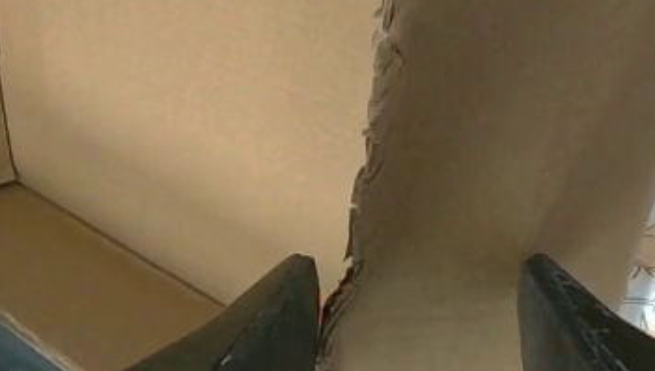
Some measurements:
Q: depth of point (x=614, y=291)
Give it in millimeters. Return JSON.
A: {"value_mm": 167}
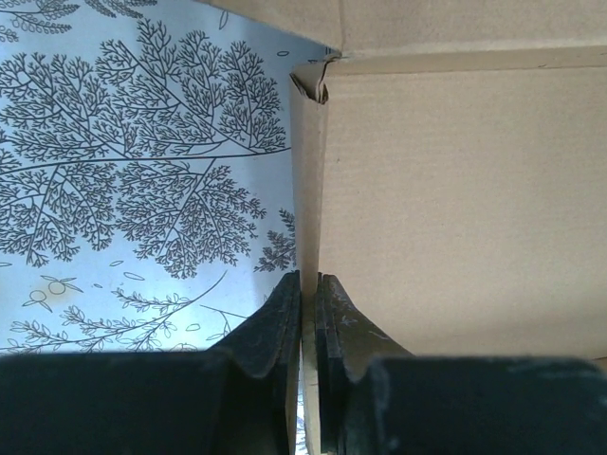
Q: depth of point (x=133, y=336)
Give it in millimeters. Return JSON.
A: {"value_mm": 200}
